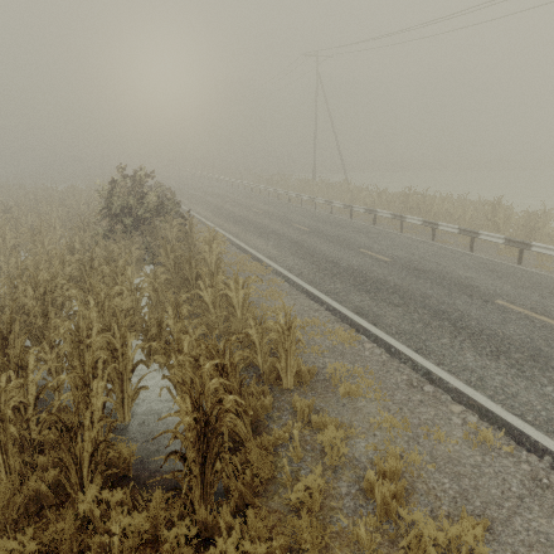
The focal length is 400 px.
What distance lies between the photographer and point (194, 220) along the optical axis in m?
22.9

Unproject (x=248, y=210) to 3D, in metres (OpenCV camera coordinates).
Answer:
(-1.82, -4.22, 24.91)

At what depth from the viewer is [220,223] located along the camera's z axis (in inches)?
848

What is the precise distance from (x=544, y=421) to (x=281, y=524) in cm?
420

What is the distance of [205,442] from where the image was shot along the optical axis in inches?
199

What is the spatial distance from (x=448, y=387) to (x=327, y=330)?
9.38ft

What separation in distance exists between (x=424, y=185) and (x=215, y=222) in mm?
31989

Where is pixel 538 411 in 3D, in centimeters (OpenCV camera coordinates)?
(400, 203, 651)

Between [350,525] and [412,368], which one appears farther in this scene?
[412,368]

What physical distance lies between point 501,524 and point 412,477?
1032 millimetres

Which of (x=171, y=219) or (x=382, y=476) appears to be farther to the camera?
(x=171, y=219)

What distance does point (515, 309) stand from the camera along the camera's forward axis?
9972 millimetres

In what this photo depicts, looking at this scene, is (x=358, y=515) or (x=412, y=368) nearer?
(x=358, y=515)

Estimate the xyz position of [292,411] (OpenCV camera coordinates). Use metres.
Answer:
(0.24, 2.17, 6.84)

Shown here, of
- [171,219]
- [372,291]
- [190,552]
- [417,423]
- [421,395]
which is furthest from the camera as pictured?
[171,219]

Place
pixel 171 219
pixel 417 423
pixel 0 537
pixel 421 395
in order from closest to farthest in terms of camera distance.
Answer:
pixel 0 537
pixel 417 423
pixel 421 395
pixel 171 219

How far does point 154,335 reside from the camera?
28.3ft

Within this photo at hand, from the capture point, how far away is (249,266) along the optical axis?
14177mm

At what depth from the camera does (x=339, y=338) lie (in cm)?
908

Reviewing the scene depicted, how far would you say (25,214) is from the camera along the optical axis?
18743 mm

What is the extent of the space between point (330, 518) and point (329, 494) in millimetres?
323

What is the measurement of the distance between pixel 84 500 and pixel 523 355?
25.2 feet

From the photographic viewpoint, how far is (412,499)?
523cm
